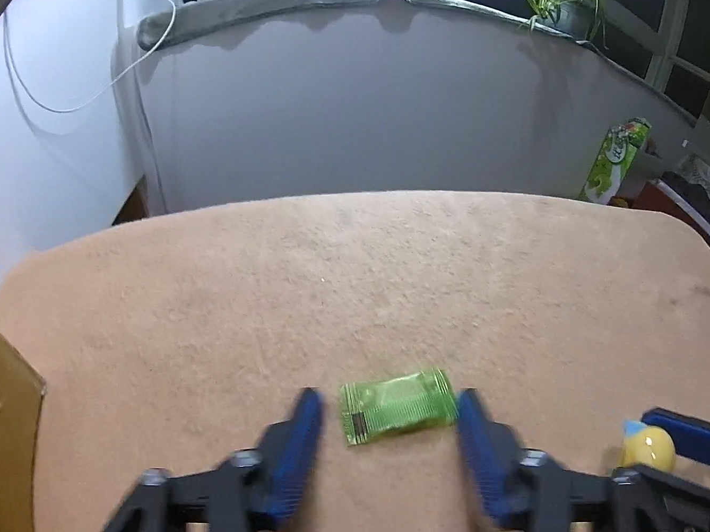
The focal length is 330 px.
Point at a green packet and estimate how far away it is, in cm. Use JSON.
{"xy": [399, 405], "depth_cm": 12.5}
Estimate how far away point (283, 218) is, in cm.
19.4
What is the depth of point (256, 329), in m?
0.143
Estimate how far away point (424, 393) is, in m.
0.129
